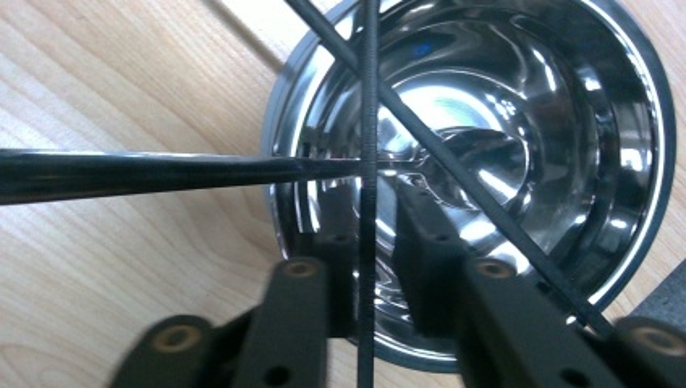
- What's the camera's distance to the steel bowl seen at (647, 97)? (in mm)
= 115
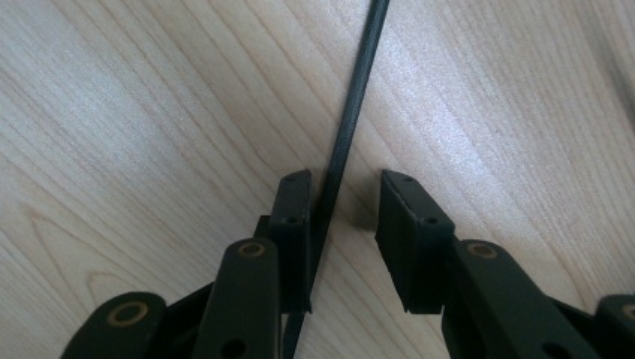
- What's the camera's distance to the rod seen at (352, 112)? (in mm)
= 100
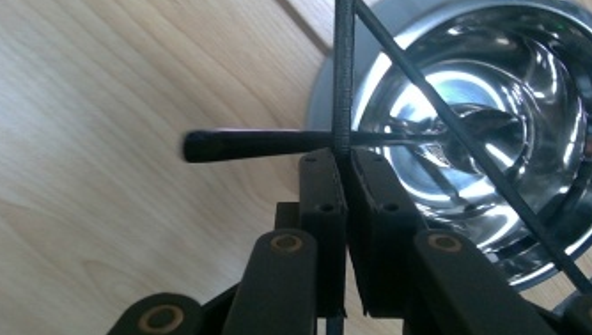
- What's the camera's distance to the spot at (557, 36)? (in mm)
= 157
